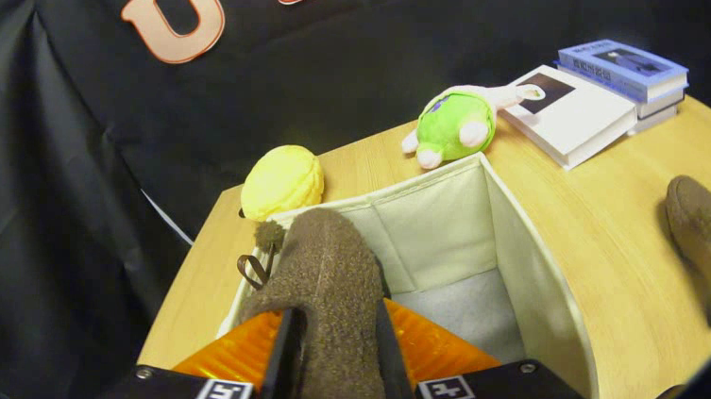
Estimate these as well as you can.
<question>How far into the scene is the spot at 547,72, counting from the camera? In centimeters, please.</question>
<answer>48.3 centimeters</answer>
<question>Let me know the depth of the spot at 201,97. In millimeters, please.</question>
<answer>690 millimeters</answer>
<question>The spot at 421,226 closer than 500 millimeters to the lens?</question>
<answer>yes</answer>
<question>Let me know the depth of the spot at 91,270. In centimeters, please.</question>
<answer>64.5 centimeters</answer>
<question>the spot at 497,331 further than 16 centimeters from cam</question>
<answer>yes</answer>
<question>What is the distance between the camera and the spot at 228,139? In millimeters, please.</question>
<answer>772 millimeters</answer>
